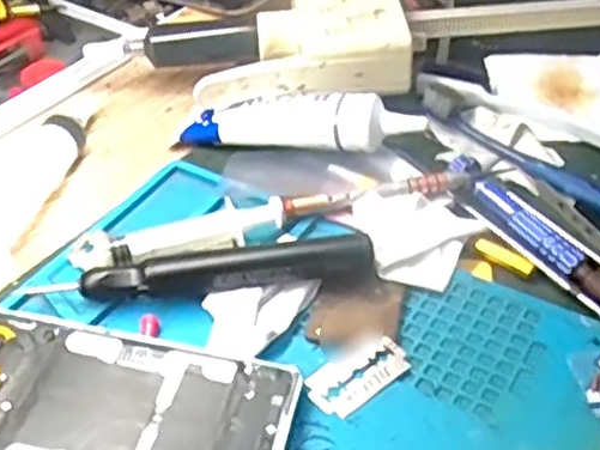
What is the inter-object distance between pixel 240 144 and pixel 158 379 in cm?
16.5

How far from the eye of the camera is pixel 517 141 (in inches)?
17.49

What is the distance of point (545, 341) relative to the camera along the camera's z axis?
0.343 m

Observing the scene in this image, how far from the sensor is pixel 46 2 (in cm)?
55.6

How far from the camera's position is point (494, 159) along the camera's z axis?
0.436 metres

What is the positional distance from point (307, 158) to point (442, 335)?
0.432 feet

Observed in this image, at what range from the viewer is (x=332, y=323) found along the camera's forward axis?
350mm

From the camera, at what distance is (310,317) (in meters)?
0.353

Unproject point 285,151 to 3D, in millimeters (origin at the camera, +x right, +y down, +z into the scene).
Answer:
(-8, -39, 440)

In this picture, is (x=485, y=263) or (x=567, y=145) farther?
(x=567, y=145)

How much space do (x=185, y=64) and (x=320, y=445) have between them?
0.952 ft

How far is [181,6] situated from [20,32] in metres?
0.104

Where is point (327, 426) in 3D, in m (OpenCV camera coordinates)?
(0.010, 0.076, 0.312)

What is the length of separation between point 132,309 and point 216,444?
8.2cm

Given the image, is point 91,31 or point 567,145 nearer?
point 567,145

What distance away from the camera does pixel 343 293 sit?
360mm

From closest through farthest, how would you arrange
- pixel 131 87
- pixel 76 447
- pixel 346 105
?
pixel 76 447, pixel 346 105, pixel 131 87

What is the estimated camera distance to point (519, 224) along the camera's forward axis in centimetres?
39.0

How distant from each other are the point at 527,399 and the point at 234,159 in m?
0.201

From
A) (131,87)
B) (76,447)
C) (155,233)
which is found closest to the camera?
(76,447)

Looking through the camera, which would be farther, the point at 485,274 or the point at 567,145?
the point at 567,145

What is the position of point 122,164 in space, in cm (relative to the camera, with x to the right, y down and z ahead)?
(-9.6, -3.3, 44.6)

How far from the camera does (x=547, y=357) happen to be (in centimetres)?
33.6
